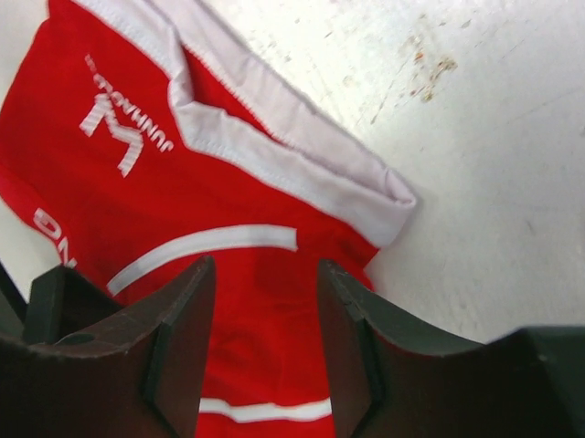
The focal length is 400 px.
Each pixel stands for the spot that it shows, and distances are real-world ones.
Any idea how far pixel (497, 33) is from pixel (434, 114)? No need to be exact.
approximately 0.03 meters
please estimate depth for pixel (172, 244)
No need to be exact.
approximately 0.21 meters
Can you measure pixel (222, 412) to pixel (534, 136)? No need to be exact.
approximately 0.21 meters
Out of pixel (534, 136) and pixel (513, 297), which one is the farther away?
pixel (513, 297)
I'd like the distance from the camera to pixel (497, 33). No need to be exact.
approximately 0.12 meters
Next: depth of pixel (271, 213) minus depth of pixel (434, 114). No need to be exact.
approximately 0.04 meters
Range to pixel (222, 412)? No need to be exact.
approximately 0.24 meters
